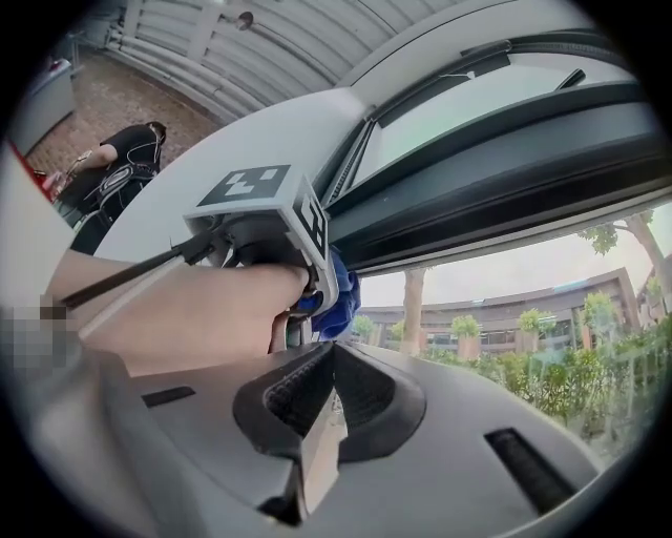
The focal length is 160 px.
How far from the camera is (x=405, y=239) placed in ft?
0.586

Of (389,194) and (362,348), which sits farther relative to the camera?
(389,194)

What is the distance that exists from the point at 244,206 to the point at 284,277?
0.055 metres

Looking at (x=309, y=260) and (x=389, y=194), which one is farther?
(x=389, y=194)

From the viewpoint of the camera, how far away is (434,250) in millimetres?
166

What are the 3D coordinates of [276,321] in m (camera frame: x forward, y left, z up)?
(0.114, 0.046, -0.042)

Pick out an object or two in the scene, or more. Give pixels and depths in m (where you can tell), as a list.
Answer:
- person (114, 157)
- cloth (344, 295): 0.193 m

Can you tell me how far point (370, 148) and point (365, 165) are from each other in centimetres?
13.2

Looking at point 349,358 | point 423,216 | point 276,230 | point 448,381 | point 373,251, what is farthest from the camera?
point 373,251

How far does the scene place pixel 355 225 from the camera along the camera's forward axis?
0.190m

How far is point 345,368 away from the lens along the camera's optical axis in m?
0.074

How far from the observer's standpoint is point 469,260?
158 mm

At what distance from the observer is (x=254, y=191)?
94 millimetres

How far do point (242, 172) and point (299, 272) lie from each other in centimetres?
9.8

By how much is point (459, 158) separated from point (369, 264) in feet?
0.571

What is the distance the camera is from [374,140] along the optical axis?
509 millimetres

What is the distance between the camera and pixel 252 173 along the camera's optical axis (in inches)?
4.24

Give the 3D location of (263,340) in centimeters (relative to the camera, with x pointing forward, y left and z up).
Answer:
(10.1, 5.3, -5.3)
